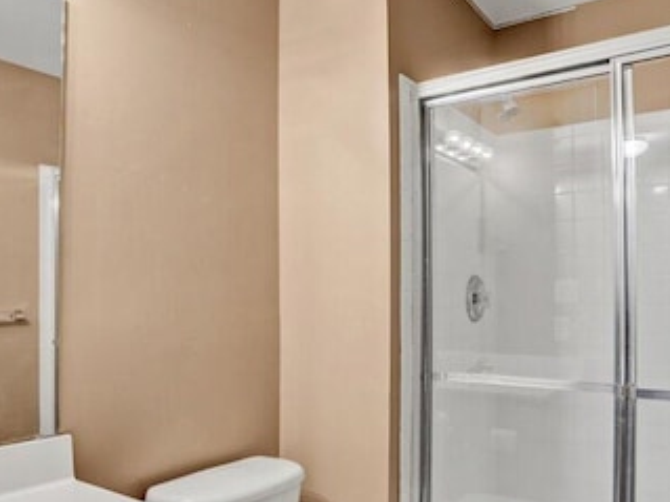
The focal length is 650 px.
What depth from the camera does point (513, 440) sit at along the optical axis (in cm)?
243

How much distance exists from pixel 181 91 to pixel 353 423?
113 centimetres

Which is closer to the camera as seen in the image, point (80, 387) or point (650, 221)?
point (80, 387)

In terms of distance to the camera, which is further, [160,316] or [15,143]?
[160,316]

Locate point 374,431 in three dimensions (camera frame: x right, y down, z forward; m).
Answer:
(0.12, 0.56, 1.98)

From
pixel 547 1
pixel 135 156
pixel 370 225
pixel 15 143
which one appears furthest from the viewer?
pixel 547 1

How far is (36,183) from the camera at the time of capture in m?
1.46

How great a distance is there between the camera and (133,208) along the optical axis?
5.57 feet

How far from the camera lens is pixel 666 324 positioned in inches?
88.8

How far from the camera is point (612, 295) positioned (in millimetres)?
2121

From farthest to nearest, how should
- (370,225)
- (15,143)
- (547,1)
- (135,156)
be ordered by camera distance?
(547,1) > (370,225) > (135,156) > (15,143)

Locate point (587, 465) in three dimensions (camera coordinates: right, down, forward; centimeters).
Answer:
(94, 81, 246)

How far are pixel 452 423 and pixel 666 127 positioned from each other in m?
1.23

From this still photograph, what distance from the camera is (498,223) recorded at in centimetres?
240

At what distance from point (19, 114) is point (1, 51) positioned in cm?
14

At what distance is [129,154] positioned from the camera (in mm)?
1696

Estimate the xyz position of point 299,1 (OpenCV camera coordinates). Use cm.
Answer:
(-13, -83, 225)

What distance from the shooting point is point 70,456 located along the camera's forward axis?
1.45 m

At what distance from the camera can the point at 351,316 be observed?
6.73ft

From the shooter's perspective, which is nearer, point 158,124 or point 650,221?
point 158,124

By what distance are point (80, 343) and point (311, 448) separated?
2.90ft

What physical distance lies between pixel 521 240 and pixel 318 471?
1099 mm

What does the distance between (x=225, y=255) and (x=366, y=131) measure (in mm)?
583
